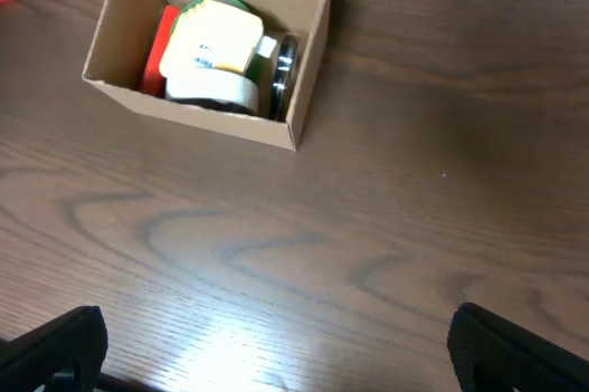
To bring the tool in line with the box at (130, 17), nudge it left.
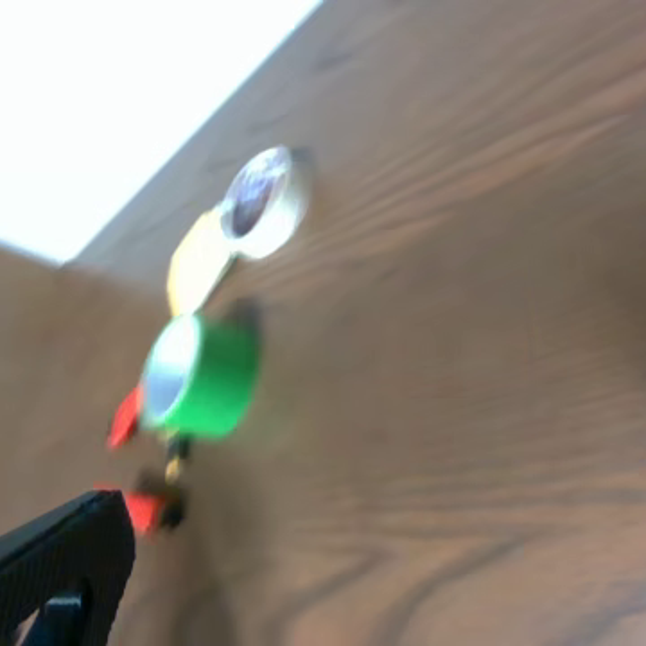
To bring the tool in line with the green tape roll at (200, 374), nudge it left.
